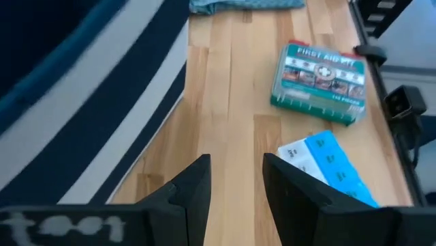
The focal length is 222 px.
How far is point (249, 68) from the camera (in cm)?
42.6
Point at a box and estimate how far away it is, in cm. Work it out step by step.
Pixel: (319, 82)
Edges: (277, 70), (364, 94)
Size in the image = √((364 − 277)² + (94 − 70)²) = 90 px
True size ≈ 14.2 cm
Depth = focal length × true size / size in the image = 222 × 14.2 / 90 = 35.0 cm
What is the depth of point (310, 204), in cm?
6.3
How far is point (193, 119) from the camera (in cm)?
37.0
